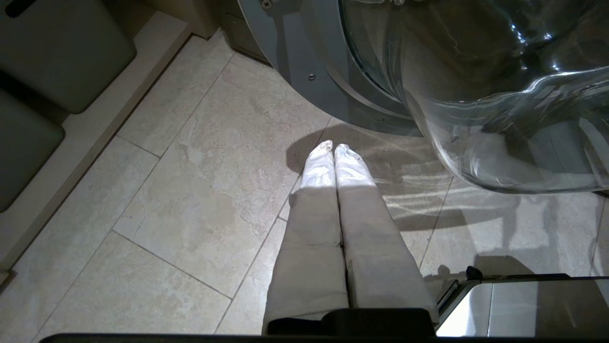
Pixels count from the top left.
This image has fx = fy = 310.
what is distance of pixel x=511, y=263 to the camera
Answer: About 0.704 m.
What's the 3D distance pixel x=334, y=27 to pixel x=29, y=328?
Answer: About 0.956 m.
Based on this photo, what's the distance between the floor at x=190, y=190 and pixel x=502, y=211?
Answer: About 0.788 m.
